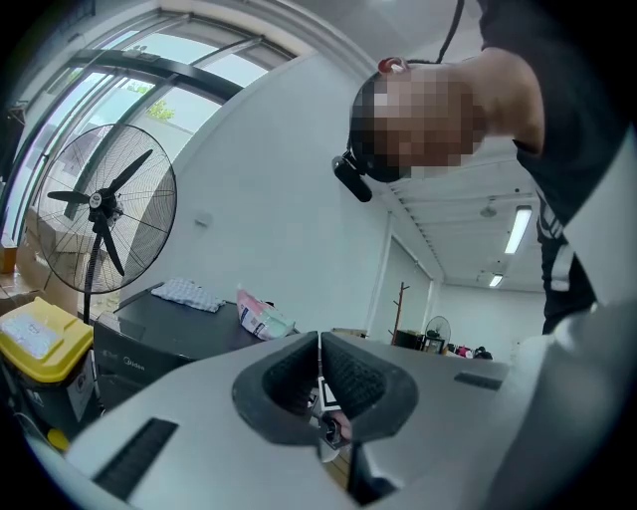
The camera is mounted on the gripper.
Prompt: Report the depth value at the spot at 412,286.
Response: 2966 millimeters.

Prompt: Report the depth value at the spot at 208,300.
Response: 529 millimeters.

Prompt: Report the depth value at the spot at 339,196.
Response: 1576 millimeters.

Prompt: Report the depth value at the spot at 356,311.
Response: 1772 millimeters.

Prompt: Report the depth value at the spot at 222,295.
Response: 950 millimeters.

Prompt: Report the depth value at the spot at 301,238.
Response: 1316 millimeters.

